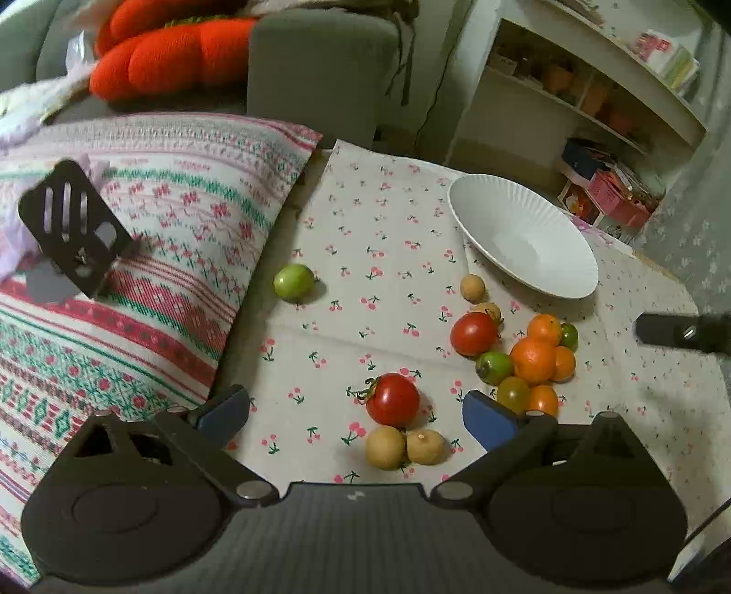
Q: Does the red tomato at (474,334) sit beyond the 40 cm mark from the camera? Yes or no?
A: no
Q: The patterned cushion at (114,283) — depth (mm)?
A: 178
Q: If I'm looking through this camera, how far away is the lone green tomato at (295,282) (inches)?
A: 11.0
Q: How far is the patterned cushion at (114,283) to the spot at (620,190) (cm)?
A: 146.0
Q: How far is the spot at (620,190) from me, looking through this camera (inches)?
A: 37.1
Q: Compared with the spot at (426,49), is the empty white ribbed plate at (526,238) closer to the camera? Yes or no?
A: yes
